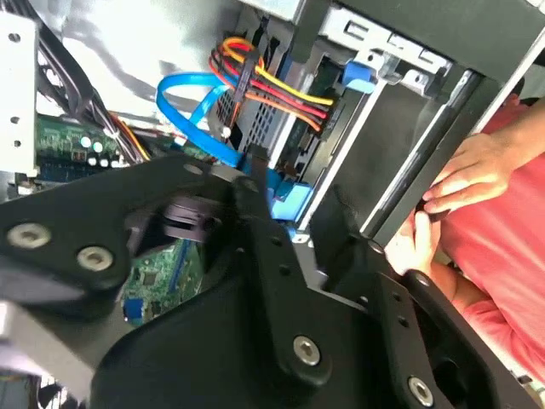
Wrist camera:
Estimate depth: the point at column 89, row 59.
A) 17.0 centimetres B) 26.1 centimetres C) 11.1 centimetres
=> B) 26.1 centimetres
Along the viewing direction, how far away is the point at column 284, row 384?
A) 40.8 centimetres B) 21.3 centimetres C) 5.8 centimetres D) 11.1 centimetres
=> C) 5.8 centimetres
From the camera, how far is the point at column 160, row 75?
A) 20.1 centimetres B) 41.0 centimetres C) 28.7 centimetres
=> C) 28.7 centimetres
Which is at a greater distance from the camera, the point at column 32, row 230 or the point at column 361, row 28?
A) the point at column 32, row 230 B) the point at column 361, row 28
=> B) the point at column 361, row 28
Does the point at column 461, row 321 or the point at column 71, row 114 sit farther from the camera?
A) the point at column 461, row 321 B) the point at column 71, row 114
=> B) the point at column 71, row 114
